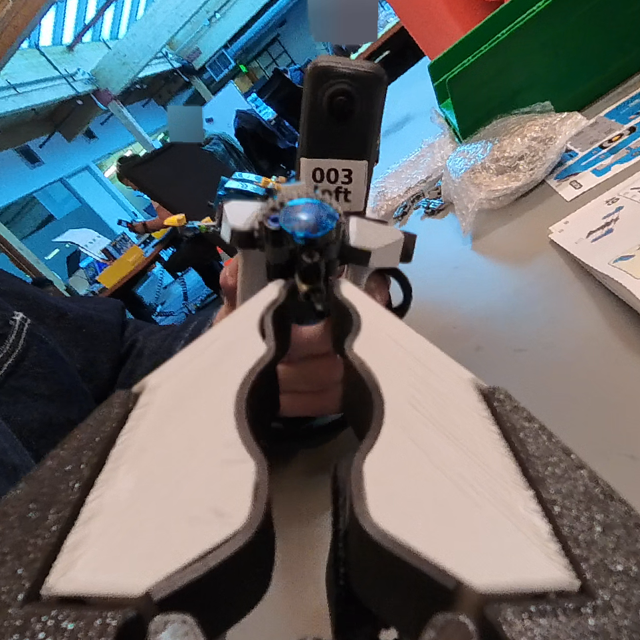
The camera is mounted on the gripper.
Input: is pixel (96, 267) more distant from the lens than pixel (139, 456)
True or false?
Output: True
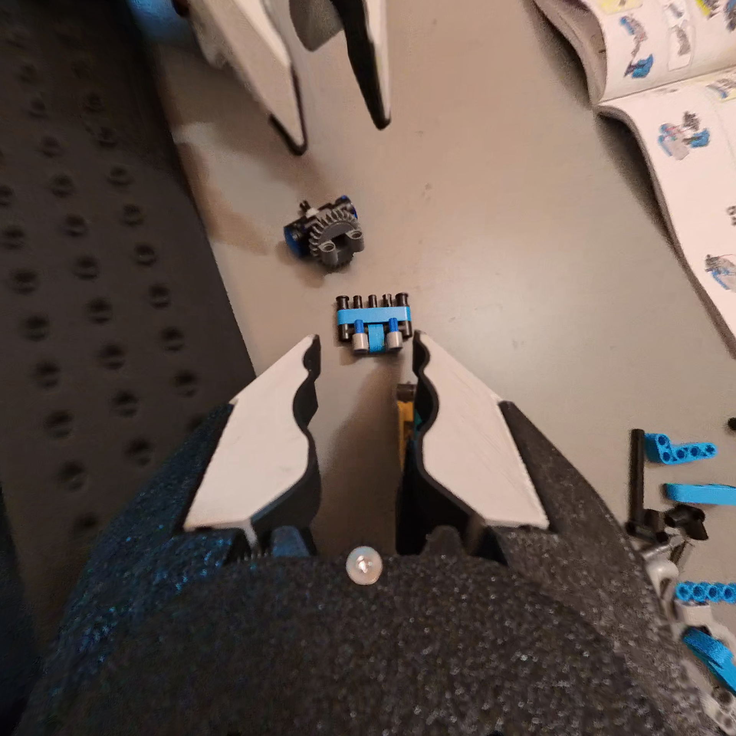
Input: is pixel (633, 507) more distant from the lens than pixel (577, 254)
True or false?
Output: False
